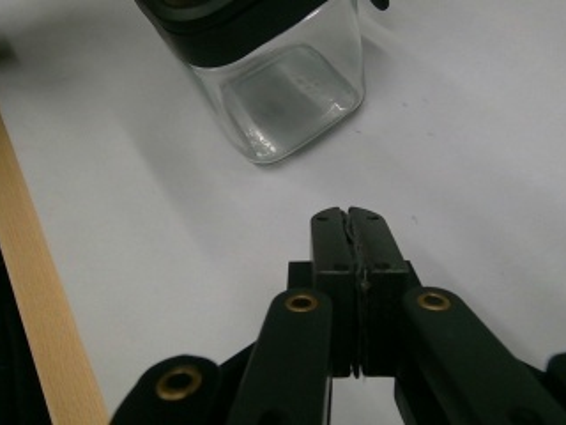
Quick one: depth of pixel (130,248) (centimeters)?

About 19.2 centimeters.

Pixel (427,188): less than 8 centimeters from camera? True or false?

False.

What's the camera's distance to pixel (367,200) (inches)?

About 6.7 inches.

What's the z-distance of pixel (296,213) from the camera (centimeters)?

About 17.8 centimeters.

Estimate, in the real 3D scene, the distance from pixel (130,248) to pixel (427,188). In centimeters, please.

About 14.3 centimeters.

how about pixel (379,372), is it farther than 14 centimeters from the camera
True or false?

False.

